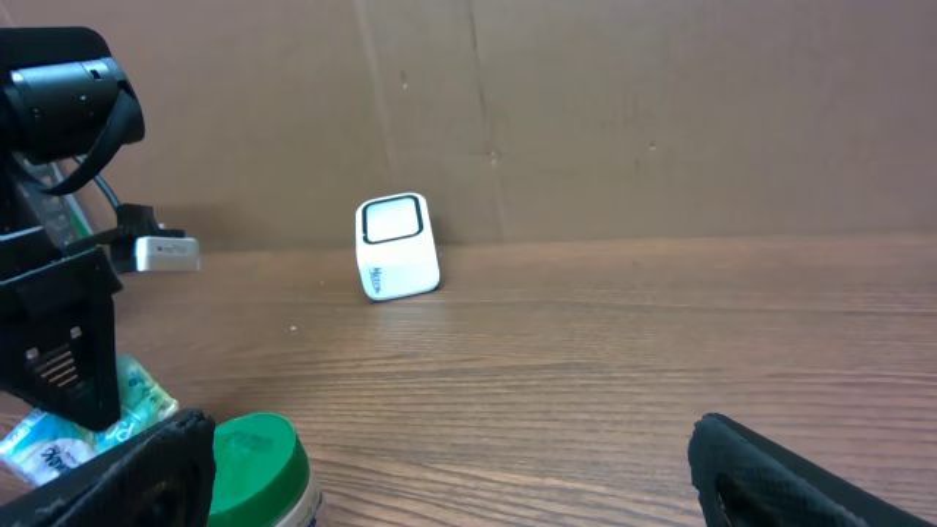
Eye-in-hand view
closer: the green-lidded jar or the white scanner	green-lidded jar
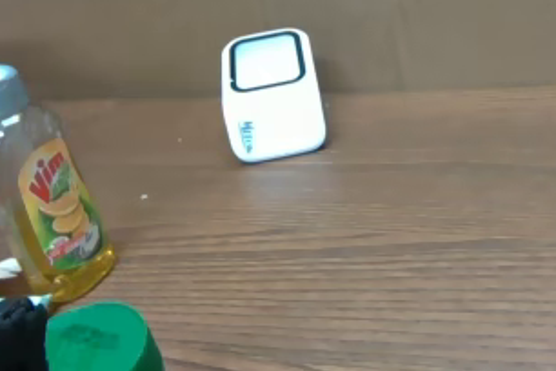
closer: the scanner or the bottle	bottle
